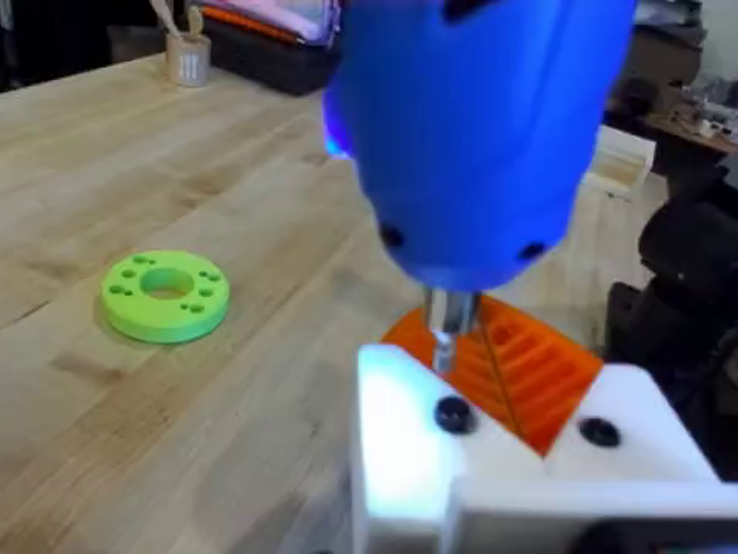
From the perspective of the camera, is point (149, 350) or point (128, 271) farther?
point (128, 271)

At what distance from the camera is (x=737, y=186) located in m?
0.398

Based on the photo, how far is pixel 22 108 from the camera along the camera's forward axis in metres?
0.621

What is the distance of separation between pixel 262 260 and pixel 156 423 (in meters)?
0.191

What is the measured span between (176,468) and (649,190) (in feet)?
2.501

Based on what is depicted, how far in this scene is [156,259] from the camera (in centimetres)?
42.5

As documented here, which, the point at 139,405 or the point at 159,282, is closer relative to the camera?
the point at 139,405

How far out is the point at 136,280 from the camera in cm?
39.9

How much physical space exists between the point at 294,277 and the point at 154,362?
0.147 meters

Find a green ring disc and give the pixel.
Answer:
(163,296)

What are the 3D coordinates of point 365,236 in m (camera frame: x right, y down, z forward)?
(-0.004, -0.041, 0.560)

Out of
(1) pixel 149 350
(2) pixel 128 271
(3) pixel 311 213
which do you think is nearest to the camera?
(1) pixel 149 350

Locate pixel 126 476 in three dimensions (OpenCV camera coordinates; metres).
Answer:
(-0.133, 0.110, 0.299)

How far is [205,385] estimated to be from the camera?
1.188 feet

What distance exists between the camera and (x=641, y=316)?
45.6 centimetres

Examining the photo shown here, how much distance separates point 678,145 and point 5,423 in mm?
1789

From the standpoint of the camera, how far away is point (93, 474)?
0.295 meters

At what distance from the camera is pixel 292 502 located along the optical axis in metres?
0.311
